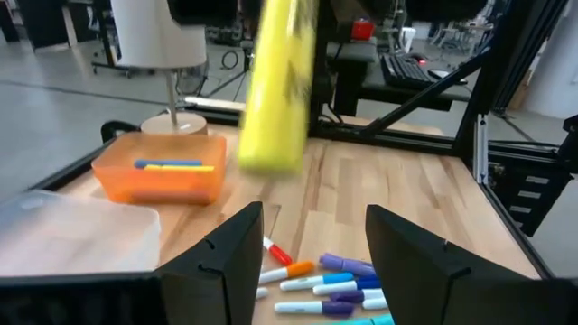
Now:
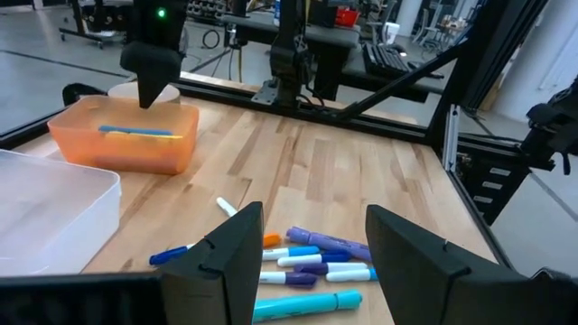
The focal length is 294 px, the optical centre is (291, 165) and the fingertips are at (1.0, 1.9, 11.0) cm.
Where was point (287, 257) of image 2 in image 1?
[322, 285]
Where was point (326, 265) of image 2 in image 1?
[361, 292]
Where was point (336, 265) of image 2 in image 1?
[371, 292]
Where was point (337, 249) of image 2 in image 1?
[371, 275]
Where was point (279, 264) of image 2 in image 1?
[315, 293]
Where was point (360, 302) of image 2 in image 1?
out of view
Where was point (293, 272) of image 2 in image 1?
[330, 300]
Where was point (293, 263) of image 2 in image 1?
[329, 291]
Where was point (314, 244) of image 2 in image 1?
[348, 270]
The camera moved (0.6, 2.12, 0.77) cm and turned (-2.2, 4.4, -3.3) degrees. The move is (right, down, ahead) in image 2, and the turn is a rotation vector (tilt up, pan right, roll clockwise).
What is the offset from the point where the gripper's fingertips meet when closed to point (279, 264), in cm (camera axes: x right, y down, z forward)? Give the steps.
Match in image 1: (315, 293)
Lens distortion: small
With the camera's turn undone = (315, 293) rotated by (2.2, -4.4, 3.3) degrees = (285, 280)
Disparity in y = 280 − 264 = 16 px
Pixels from centre = 280 − 165 = 115 px
Depth = (focal length × move down − pixels from centre × move ahead) / disparity = (294 × 2.12 − 115 × 0.77) / 16 = (623.28 − 88.55) / 16 = 534.73 / 16 = 33.4 cm
Right of the camera ≈ -1.4 cm
Down from the camera ≈ 11.4 cm
Offset = (right, down, depth) − fingertips = (-1.4, 11.4, 33.4) − (1.0, 1.9, 11.0) = (-2.4, 9.5, 22.4) cm
Between the fingers? no
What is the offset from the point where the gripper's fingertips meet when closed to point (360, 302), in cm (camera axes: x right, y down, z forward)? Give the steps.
Match in image 1: out of view, so can't triangulate
Depth by eye ≈ 29.6 cm
Right of the camera ≈ 7.0 cm
Down from the camera ≈ 14.0 cm
Offset = (right, down, depth) − fingertips = (7.0, 14.0, 29.6) − (1.0, 1.9, 11.0) = (6.0, 12.1, 18.6) cm
Between the fingers? no
